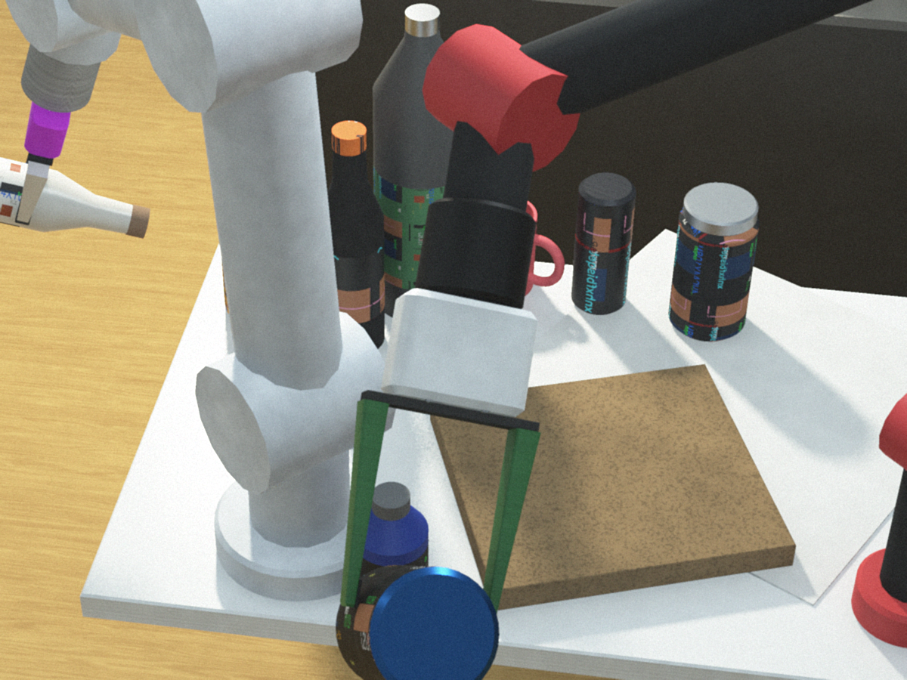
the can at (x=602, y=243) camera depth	6 feet
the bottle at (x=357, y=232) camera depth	6 feet
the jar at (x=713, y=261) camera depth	6 feet
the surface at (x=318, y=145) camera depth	5 feet
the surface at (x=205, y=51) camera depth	4 feet
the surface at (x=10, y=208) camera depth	6 feet
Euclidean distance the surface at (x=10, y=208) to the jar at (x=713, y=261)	2 feet
